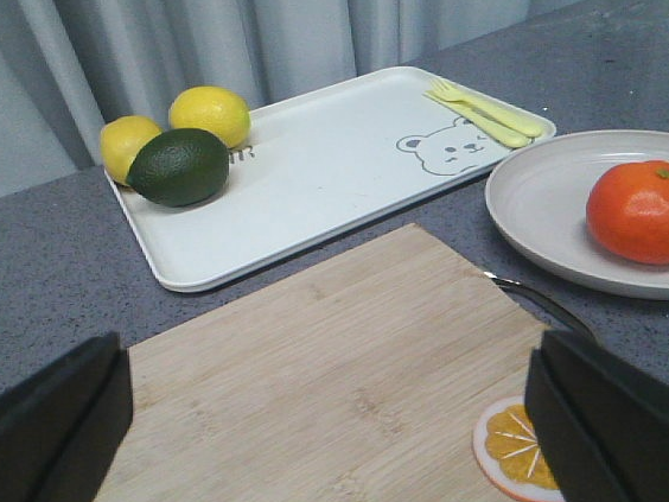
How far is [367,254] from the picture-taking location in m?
0.411

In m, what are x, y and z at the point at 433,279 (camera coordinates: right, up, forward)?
(0.065, -0.019, 0.381)

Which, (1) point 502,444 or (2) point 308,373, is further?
(2) point 308,373

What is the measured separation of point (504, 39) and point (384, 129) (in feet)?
0.985

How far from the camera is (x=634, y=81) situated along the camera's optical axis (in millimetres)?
615

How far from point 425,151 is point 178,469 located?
0.360m

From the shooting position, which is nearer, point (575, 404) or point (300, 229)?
point (575, 404)

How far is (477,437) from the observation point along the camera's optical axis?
0.933 feet

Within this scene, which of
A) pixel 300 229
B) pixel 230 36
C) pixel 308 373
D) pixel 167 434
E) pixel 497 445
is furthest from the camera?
pixel 230 36

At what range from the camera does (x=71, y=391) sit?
81 millimetres

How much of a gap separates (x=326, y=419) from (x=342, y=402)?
0.013 meters

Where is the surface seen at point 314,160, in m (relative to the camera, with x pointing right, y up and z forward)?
(-0.019, 0.087, 0.559)

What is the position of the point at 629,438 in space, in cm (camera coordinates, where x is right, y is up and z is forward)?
(3.7, -2.4, 7.6)

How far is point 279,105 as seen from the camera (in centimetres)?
65.5

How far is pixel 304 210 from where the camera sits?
0.485m

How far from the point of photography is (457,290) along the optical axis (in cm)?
37.1

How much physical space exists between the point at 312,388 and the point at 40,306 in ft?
0.765

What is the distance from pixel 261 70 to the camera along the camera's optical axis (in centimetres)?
69.3

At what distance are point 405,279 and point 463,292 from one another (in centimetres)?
3.9

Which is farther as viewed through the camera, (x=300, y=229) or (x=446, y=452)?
(x=300, y=229)

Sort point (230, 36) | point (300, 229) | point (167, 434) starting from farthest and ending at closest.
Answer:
point (230, 36)
point (300, 229)
point (167, 434)

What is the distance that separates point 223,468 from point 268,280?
157 millimetres

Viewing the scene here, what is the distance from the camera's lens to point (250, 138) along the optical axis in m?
0.617
